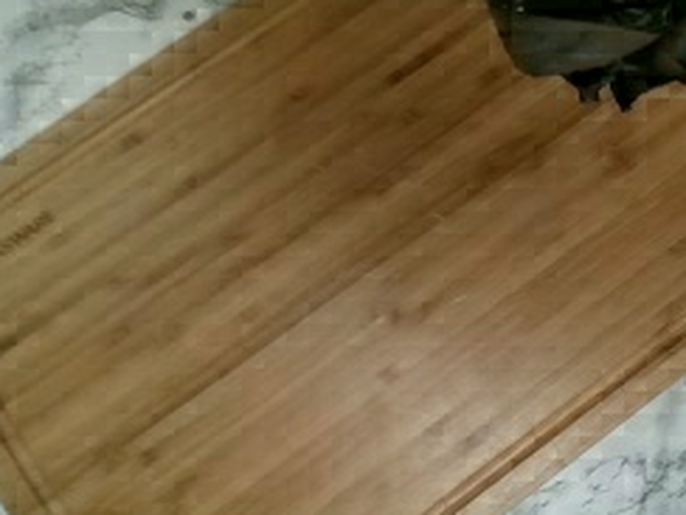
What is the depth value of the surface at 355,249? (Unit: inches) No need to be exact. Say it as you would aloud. seventeen inches
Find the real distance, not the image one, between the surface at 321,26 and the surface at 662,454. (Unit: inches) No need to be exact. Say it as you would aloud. eleven inches
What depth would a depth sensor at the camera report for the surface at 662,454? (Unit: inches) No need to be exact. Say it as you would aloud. seventeen inches
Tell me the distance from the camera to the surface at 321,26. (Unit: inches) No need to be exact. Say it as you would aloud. eighteen inches
